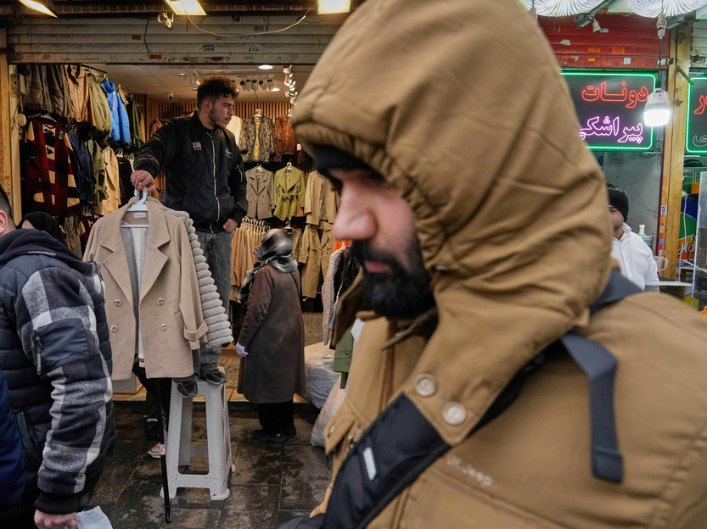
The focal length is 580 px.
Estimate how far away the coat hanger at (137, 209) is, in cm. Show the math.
Endpoints: (145, 187), (145, 228)
Real size: about 21.4 cm
Size in the image = 228 - 187 = 41 px
Distance from the camera = focal length * real size / size in the image = 580 * 21.4 / 41 = 302.7 cm
